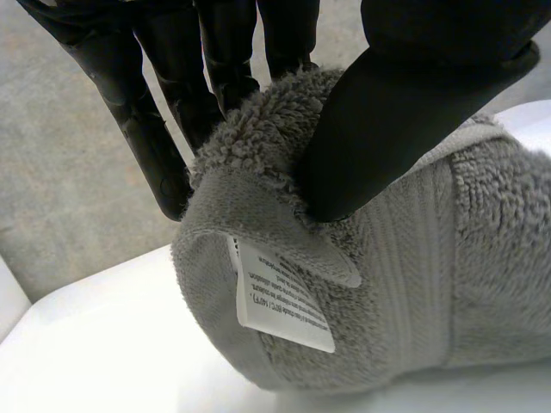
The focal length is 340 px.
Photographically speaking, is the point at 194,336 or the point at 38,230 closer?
the point at 194,336

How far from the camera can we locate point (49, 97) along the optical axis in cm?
56.5

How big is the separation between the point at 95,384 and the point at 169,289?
16.3 cm

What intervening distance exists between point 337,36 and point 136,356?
668 millimetres

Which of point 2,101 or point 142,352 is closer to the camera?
point 142,352

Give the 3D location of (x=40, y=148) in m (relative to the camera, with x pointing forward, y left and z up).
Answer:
(0.578, 0.407, 0.105)

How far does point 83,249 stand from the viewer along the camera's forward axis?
0.635 meters

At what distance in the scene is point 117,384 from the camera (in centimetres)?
32.2

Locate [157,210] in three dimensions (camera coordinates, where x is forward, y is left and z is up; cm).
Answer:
(65.8, 23.2, -0.2)

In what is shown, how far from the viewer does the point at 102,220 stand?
0.632 meters

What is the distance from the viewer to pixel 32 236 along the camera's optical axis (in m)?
0.604

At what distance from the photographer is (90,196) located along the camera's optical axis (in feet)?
2.028

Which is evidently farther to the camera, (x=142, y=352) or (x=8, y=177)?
(x=8, y=177)

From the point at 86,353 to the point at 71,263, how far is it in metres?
0.300

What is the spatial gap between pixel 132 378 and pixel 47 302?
371mm

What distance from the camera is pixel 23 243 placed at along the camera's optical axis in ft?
1.978

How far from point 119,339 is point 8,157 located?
398mm

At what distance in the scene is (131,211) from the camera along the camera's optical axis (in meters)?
0.644

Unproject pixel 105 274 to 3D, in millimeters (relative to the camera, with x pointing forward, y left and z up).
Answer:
(623, 317, -122)

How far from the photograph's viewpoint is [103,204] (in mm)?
627

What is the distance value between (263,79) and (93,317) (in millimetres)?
506
